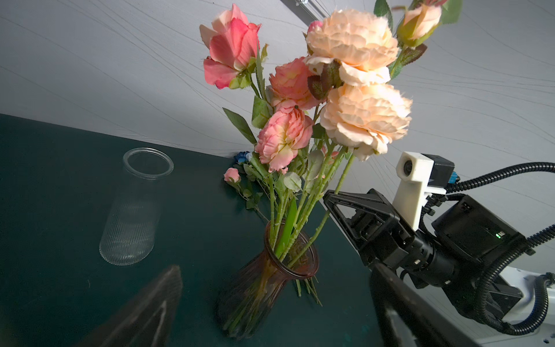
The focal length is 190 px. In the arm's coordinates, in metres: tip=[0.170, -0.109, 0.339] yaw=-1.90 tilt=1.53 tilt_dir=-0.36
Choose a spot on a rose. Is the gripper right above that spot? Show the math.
Rose: pixel (365, 119)
Where the gripper would land: below the picture
Gap right in the picture ≈ 0.043 m
Gap up in the picture ≈ 0.096 m
Picture right, in the arm's axes = (cos(yaw), sin(yaw)) = (cos(-1.90), sin(-1.90)) = (-0.323, -0.946)
Picture up, in the arm's axes = (-sin(yaw), cos(yaw)) = (0.946, -0.323)
Move = gap right · picture right + gap up · picture up = 0.043 · (-0.323, -0.946) + 0.096 · (0.946, -0.323) = (0.077, -0.072) m
New position = tip + move = (0.170, -0.109) + (0.077, -0.072) = (0.247, -0.181) m
Distance to move = √(0.077² + (-0.072)²) = 0.105 m
Lined up (within 0.02 m)? 0.105 ≥ 0.02, so no
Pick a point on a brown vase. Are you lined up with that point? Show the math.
Brown vase: pixel (249, 295)
Where the gripper would land: below the picture
Gap right in the picture ≈ 0.086 m
Gap up in the picture ≈ 0.123 m
Picture right, in the arm's axes = (cos(yaw), sin(yaw)) = (cos(-1.90), sin(-1.90)) = (-0.323, -0.946)
Picture up, in the arm's axes = (-sin(yaw), cos(yaw)) = (0.946, -0.323)
Move = gap right · picture right + gap up · picture up = 0.086 · (-0.323, -0.946) + 0.123 · (0.946, -0.323) = (0.089, -0.121) m
New position = tip + move = (0.170, -0.109) + (0.089, -0.121) = (0.259, -0.230) m
Distance to move = √(0.089² + (-0.121)²) = 0.150 m
Lined up (within 0.02 m)? 0.150 ≥ 0.02, so no
